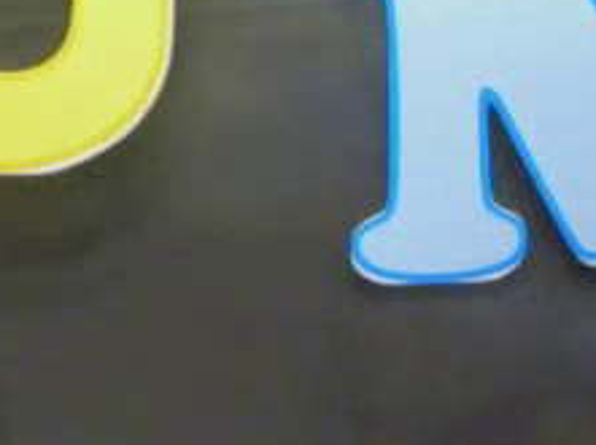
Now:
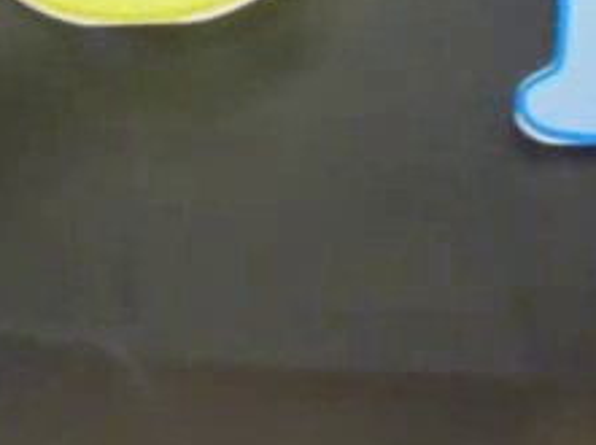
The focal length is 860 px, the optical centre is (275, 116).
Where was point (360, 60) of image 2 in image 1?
[197, 204]
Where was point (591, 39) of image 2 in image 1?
[421, 184]
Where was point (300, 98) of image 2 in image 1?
[142, 240]
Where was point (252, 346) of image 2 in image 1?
out of view
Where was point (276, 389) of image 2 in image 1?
out of view
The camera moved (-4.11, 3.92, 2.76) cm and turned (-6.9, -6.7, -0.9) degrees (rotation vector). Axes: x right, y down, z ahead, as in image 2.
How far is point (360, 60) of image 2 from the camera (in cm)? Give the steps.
In image 1: (197, 204)
Lens distortion: too large to triangulate
Depth by eye ≈ 56.8 cm
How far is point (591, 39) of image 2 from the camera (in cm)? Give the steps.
In image 1: (421, 184)
Lens distortion: too large to triangulate
Depth by eye ≈ 51.4 cm
